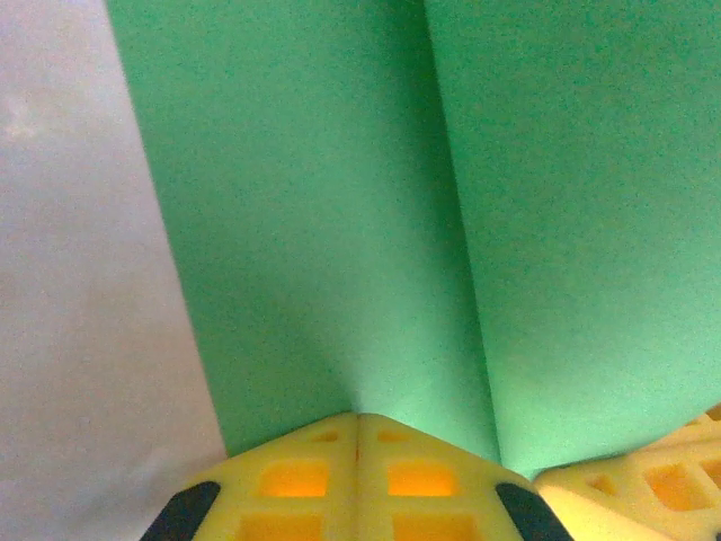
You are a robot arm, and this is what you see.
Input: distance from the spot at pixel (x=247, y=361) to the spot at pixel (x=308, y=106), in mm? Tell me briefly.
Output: Looks like 39 millimetres.
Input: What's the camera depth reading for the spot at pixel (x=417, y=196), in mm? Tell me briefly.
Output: 80 millimetres from the camera.
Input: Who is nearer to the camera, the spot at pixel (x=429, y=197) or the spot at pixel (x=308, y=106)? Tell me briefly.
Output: Looks like the spot at pixel (x=308, y=106).
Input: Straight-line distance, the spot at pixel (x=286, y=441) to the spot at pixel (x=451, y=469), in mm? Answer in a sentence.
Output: I'd say 28 millimetres.
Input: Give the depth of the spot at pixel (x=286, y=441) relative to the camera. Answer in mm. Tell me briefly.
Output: Looks like 77 millimetres.
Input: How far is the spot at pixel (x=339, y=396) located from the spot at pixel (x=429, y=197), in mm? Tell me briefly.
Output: 41 millimetres
